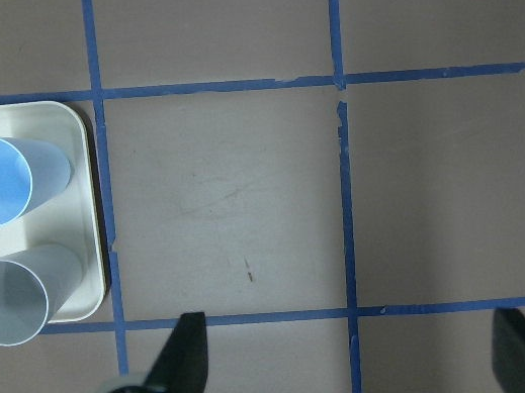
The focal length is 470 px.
Give the straight-line distance between the cup at 20,287 and the tool tip.
Approx. 42.1 centimetres

